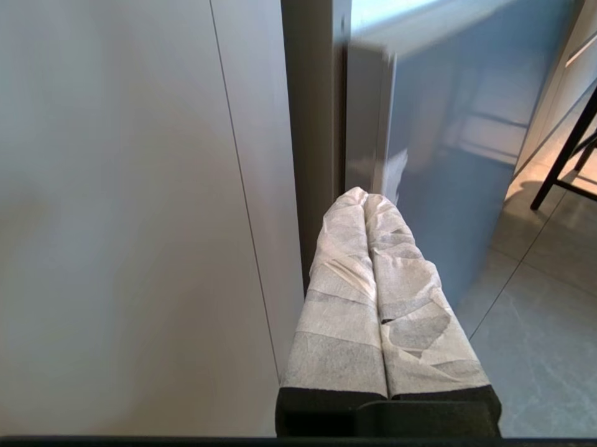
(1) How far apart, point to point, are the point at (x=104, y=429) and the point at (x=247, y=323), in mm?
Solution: Roughly 168 millimetres.
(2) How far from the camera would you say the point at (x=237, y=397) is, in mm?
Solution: Roughly 526 millimetres.
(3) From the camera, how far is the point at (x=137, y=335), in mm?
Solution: Roughly 350 millimetres.
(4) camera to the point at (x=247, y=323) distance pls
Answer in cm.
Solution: Roughly 47.3 centimetres.
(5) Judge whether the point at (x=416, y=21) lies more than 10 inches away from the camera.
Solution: Yes.
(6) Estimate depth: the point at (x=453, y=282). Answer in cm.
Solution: Roughly 85.2 centimetres.
